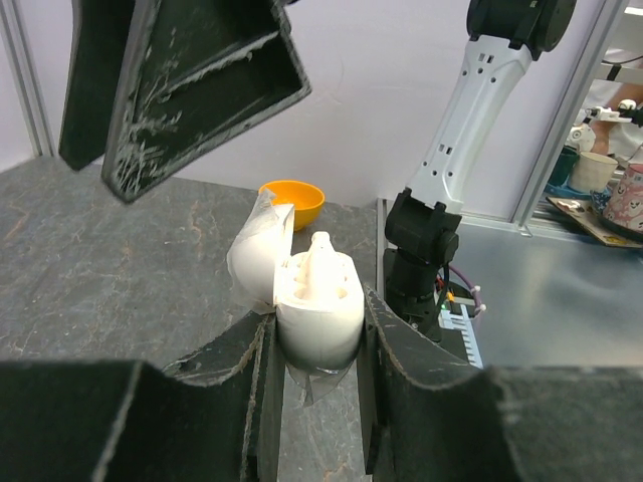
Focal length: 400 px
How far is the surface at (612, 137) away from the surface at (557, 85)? 43.7 centimetres
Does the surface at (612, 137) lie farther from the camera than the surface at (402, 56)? yes
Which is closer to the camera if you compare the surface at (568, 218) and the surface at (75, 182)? the surface at (75, 182)
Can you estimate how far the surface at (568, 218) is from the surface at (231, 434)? 96.2 centimetres
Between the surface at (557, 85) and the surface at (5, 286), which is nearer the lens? the surface at (5, 286)
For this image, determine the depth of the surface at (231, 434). 7.4 centimetres
